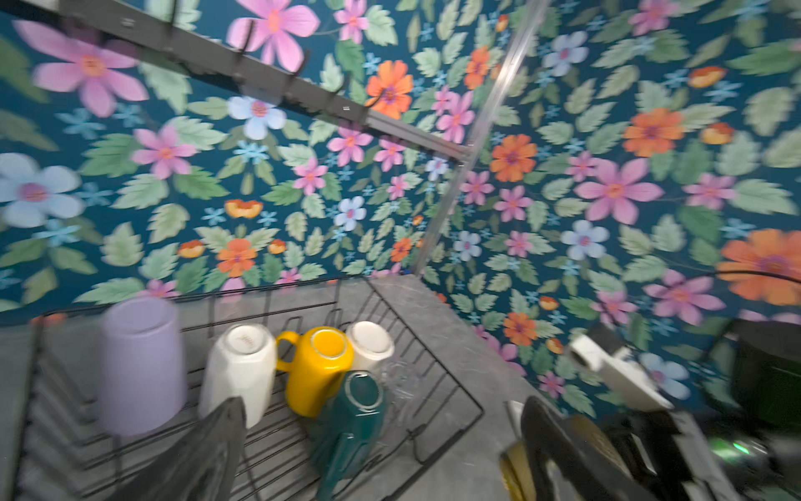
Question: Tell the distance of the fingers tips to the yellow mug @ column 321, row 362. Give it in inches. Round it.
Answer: 12 inches, roughly.

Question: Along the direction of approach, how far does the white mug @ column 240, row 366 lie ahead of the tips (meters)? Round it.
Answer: 0.17 meters along the approach axis.

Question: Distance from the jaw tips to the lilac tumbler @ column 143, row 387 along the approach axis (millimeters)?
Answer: 149 millimeters ahead.

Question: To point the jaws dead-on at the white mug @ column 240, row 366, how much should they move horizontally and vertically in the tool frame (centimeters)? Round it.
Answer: To center the white mug @ column 240, row 366 on the tool axis, the gripper moves 16 centimeters left and 16 centimeters down.

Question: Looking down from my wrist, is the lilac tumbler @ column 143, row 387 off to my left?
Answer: Yes.

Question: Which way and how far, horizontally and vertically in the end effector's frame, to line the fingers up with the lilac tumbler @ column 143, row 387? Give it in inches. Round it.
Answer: The gripper should go 10 inches left and 7 inches down.

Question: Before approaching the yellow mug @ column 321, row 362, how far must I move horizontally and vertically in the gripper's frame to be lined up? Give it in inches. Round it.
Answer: The in-plane displacement from the gripper axis to the yellow mug @ column 321, row 362 amounts to 3 inches left and 8 inches down.

